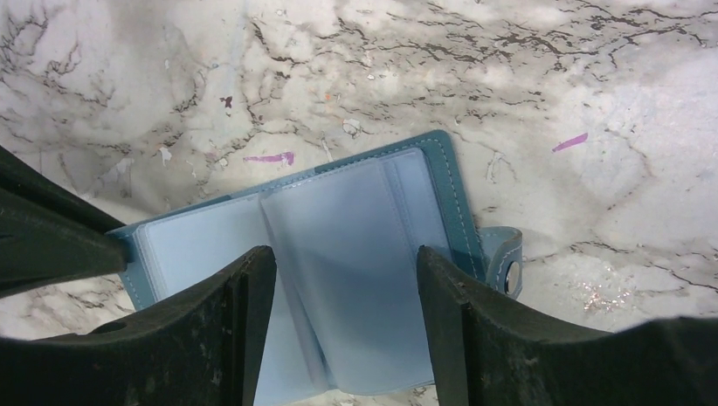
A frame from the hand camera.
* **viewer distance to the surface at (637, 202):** 0.131 m
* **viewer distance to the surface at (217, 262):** 0.164 m
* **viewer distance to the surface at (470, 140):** 0.145 m
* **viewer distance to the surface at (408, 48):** 0.147 m
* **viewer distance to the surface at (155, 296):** 0.166 m
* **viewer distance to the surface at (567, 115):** 0.134 m
